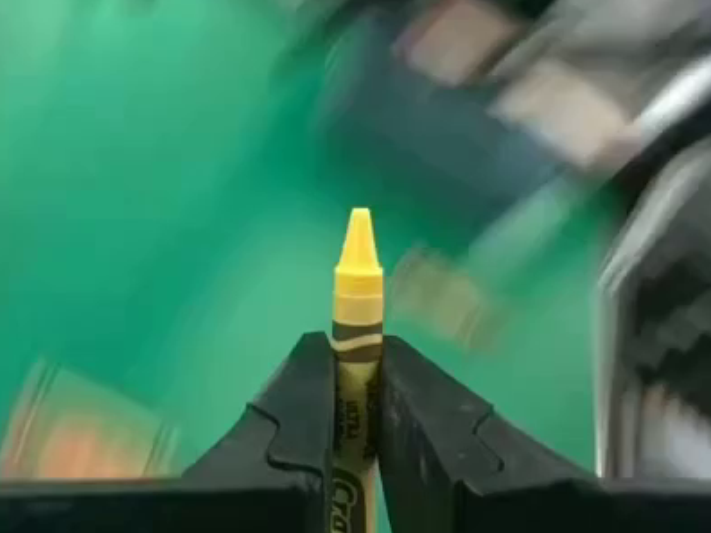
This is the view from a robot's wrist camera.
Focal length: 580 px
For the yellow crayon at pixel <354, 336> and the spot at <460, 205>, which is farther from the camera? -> spot at <460, 205>
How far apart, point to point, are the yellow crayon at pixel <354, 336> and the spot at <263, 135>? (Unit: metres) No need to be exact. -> 0.40
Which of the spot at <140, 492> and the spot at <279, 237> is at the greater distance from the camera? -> spot at <279, 237>
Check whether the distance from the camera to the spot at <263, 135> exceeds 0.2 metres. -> yes
